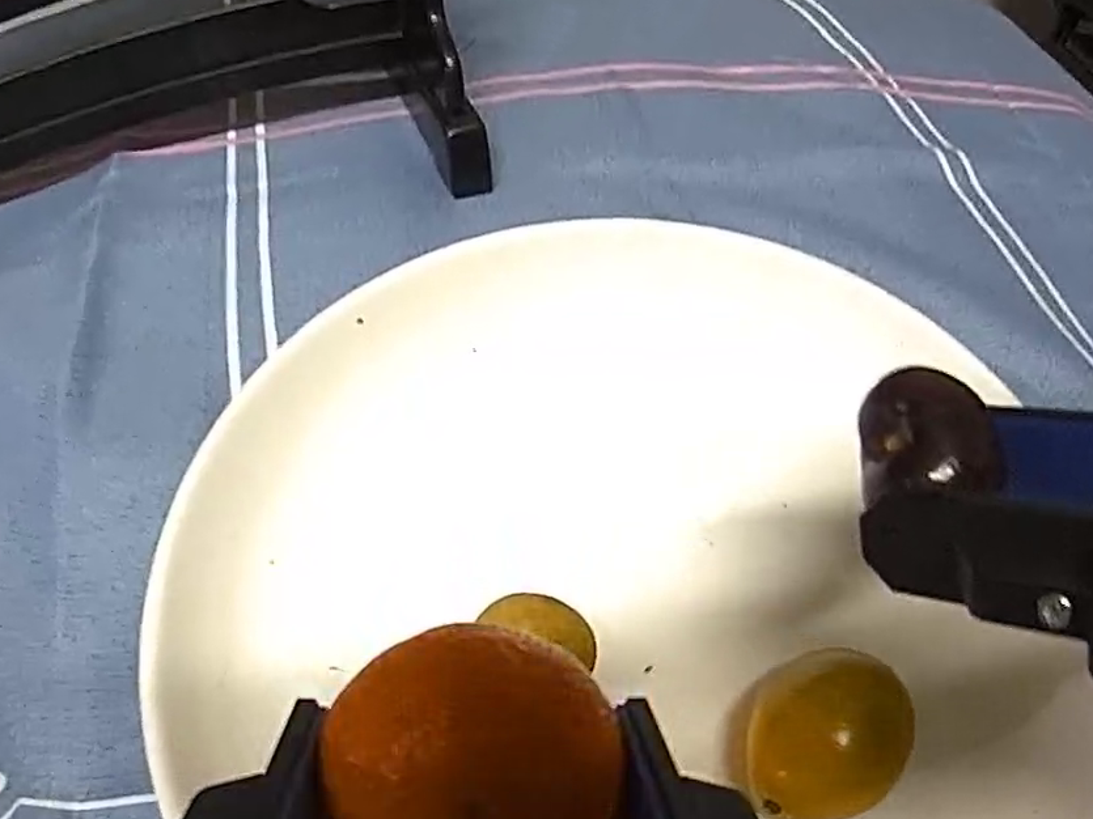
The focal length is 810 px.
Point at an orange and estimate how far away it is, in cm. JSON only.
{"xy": [470, 747], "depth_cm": 9.7}
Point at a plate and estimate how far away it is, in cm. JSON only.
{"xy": [609, 416], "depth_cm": 22.9}
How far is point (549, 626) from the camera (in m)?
0.176
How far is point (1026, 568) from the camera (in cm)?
8.8
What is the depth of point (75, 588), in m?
0.208
